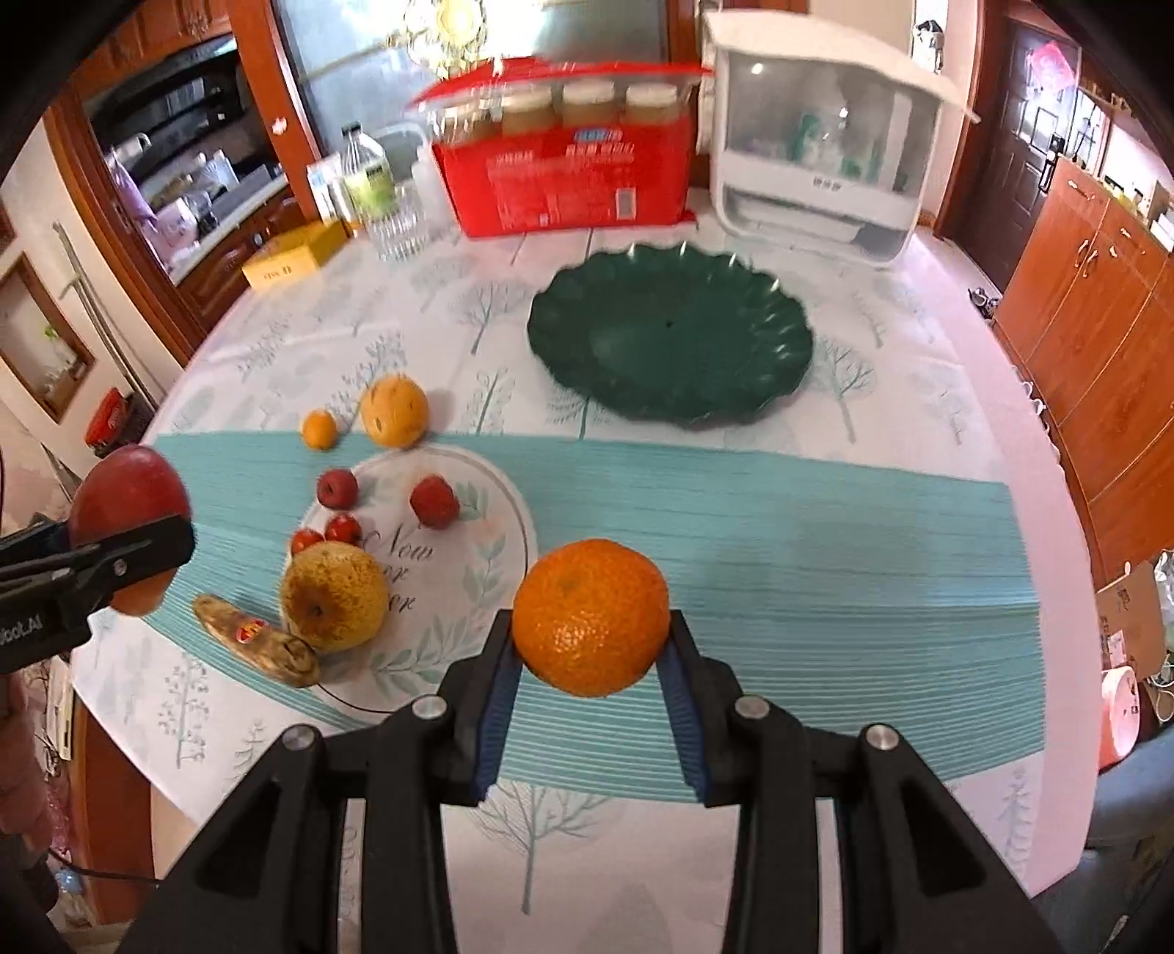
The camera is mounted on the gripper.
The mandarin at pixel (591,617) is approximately 3.8 centimeters in width.
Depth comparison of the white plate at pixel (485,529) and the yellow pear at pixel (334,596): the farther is the white plate.
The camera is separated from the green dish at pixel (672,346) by 34.3 centimeters.
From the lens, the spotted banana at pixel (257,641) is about 21.8 centimeters away.
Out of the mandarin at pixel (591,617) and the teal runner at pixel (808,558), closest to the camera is the mandarin.
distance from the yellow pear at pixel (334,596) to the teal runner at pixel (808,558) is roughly 28.1 centimeters
